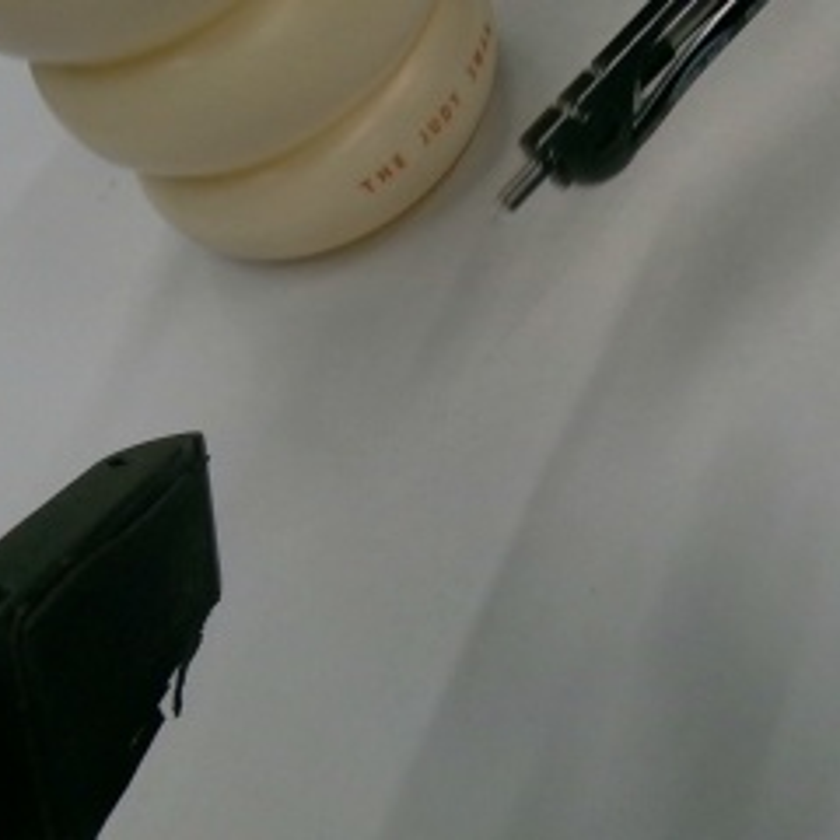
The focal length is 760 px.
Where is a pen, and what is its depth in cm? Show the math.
Location: (589, 131)
Opposite edges: (591, 62), (657, 124)
Size in pixels = √((657 − 591)² + (124 − 62)²) = 91 px
True size ≈ 1.4 cm
Distance = focal length × true size ÷ size in pixels = 760 × 1.4 ÷ 91 = 11.7 cm
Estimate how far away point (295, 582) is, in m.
0.163
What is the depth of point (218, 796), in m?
0.149
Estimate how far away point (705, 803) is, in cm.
12.1
